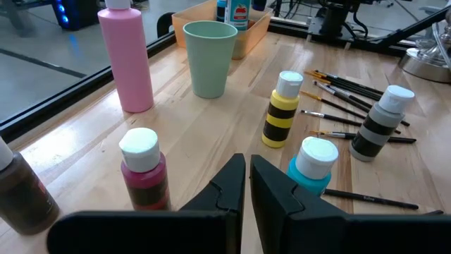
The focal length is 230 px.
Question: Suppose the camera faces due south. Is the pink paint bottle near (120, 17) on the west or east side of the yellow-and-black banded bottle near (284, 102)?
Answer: east

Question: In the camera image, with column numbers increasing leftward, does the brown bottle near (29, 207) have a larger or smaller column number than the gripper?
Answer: larger

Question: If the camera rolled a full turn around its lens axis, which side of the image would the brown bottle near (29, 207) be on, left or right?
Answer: left

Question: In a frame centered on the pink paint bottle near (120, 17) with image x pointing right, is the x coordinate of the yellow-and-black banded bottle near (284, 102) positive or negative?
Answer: positive

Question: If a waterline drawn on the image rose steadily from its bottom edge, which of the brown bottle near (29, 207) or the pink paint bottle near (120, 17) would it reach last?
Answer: the pink paint bottle

